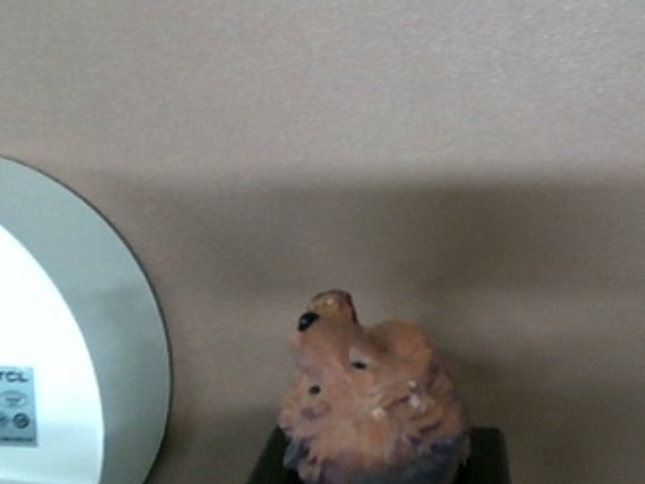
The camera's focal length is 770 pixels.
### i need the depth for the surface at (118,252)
around 20.4 cm

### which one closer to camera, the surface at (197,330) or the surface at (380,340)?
the surface at (380,340)

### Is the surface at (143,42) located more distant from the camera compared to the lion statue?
yes

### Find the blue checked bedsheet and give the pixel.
There isn't a blue checked bedsheet in this view.

